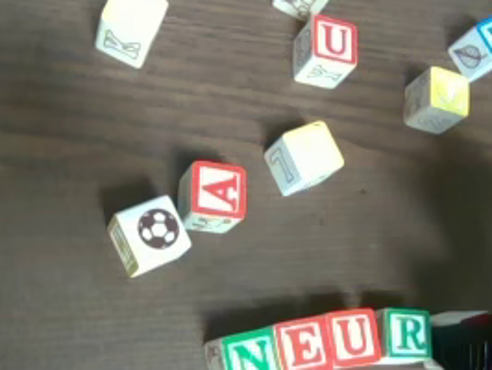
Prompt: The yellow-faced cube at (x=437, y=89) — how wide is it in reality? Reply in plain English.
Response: 0.04m

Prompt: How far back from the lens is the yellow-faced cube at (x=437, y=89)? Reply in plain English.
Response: Estimated at 0.39m.

